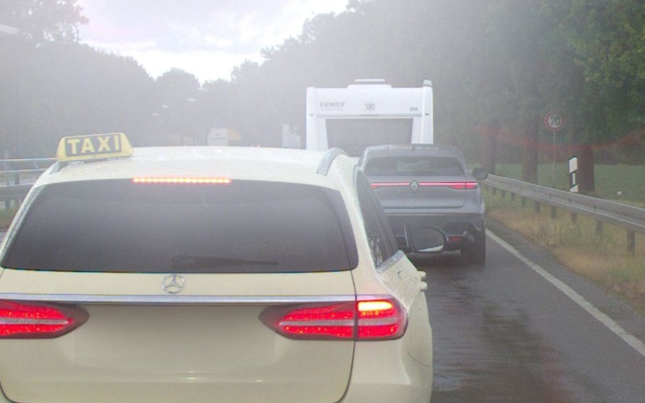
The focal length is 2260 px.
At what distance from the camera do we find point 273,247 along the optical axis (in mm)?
7927

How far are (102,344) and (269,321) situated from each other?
1.93ft

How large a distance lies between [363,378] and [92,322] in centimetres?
96

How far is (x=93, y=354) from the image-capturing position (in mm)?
7893

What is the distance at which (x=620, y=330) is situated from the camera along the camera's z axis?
59.9 ft

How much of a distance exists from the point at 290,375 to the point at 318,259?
1.36ft

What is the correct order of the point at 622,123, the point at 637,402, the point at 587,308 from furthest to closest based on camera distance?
the point at 622,123 → the point at 587,308 → the point at 637,402

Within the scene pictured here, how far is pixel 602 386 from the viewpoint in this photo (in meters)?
14.1

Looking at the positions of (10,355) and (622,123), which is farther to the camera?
(622,123)

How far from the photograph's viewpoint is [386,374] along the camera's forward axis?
7894 millimetres

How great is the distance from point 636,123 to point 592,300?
4395 cm

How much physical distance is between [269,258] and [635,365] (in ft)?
26.5

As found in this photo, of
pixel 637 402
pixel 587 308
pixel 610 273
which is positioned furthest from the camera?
pixel 610 273

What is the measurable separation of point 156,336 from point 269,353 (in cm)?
41

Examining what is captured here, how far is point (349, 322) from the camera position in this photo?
786cm

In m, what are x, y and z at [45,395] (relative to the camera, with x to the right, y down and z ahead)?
(-0.96, 0.67, 7.93)

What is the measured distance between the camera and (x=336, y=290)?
314 inches

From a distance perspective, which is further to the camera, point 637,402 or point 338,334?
point 637,402

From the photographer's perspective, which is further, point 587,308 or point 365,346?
point 587,308

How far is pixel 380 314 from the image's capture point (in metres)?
7.89

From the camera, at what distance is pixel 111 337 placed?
7.91 m

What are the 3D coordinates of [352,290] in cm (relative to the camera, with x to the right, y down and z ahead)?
(11, 31, 799)

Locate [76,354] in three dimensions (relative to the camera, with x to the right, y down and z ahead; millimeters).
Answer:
(-848, 526, 7902)
